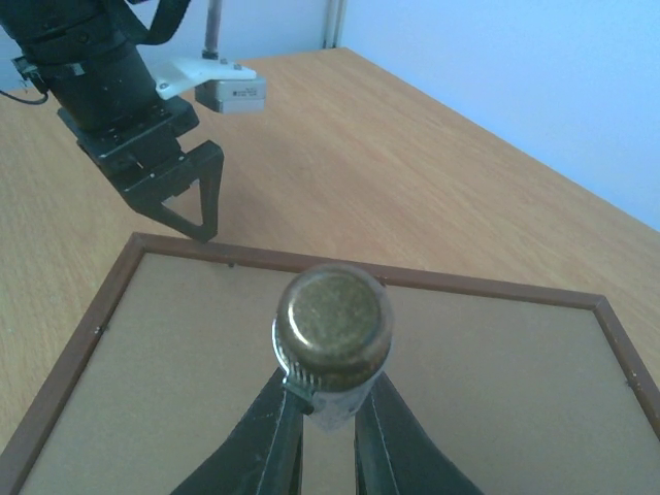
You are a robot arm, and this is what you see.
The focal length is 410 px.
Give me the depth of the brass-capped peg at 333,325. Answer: 2.6 in.
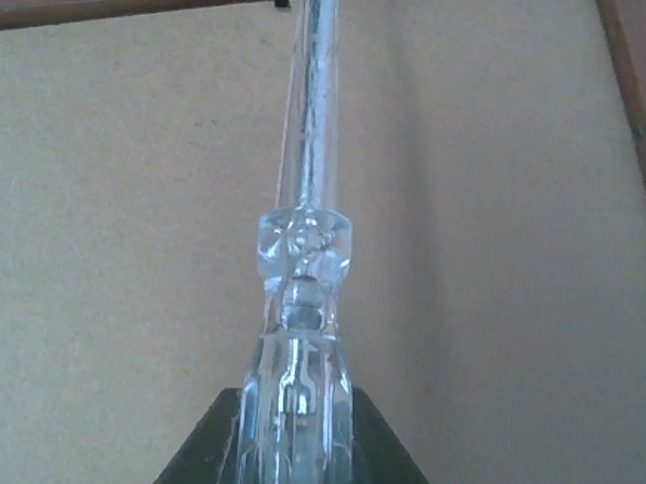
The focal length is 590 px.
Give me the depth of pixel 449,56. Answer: 7.0 in.
